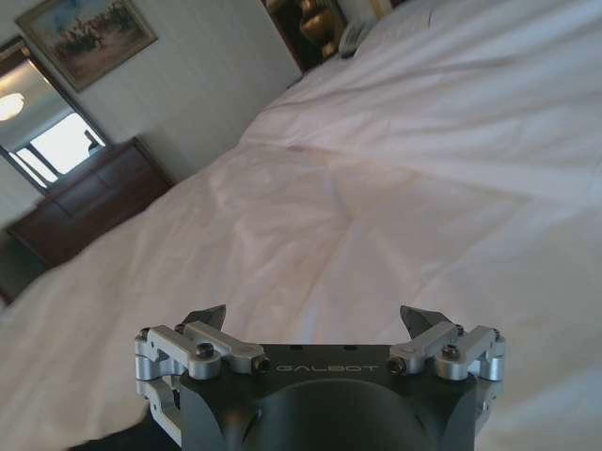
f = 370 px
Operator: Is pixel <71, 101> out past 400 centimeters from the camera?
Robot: No.
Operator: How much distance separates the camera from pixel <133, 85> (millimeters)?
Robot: 3017
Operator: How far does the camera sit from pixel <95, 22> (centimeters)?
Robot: 281.5
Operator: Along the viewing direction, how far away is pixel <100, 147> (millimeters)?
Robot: 3047
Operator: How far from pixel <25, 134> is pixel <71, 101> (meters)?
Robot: 0.430
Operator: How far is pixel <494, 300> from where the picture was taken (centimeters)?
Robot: 29.0
